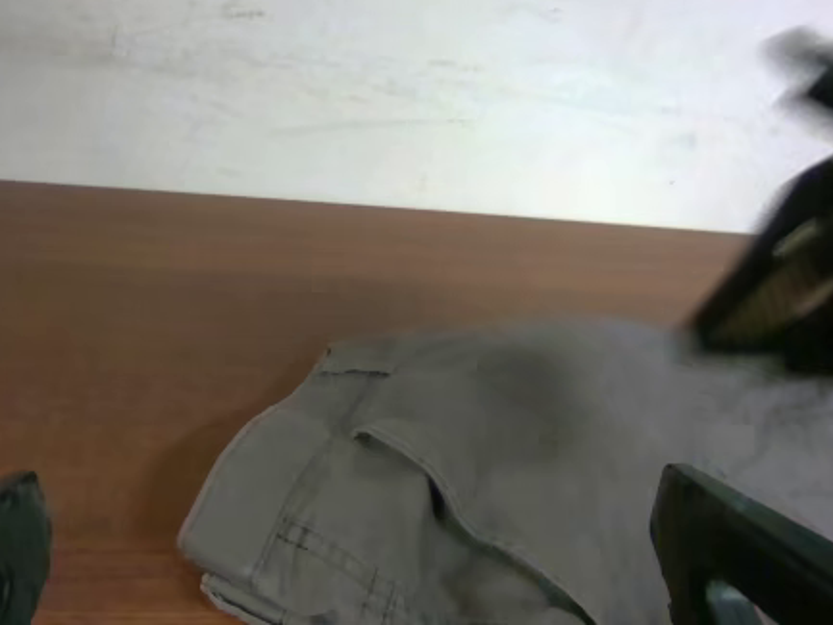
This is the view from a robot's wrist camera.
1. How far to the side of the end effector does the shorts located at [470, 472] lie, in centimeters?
About 6.1cm right.
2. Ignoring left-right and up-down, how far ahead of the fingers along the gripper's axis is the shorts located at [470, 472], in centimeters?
18.4cm in the pointing direction.
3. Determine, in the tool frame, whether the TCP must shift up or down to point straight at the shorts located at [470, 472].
It's down.
